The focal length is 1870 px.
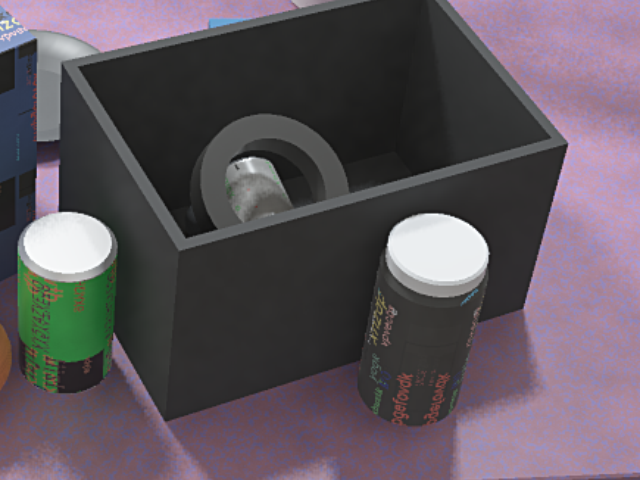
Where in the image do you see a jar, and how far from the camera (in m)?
(422, 318), 1.247 m

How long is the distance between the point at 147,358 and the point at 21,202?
15.0 cm

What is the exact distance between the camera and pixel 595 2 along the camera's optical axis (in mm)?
1723

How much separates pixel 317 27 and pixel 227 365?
27.2 centimetres

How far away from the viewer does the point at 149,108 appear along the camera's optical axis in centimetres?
137.1

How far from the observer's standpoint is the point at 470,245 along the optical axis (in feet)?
4.120

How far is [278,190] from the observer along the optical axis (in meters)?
1.382

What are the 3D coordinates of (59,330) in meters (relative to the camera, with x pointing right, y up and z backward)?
(-0.176, -0.061, -1.266)

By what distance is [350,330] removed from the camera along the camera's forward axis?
1341 mm

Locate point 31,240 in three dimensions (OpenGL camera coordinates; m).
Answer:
(-0.193, -0.001, -1.251)

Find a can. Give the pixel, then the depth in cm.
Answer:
(66, 302), 124.7 cm

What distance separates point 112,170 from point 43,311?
10.6cm

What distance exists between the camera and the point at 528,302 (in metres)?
1.434

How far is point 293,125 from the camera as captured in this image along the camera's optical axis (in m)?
1.349

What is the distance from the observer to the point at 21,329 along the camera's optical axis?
1291mm

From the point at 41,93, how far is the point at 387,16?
0.306 meters
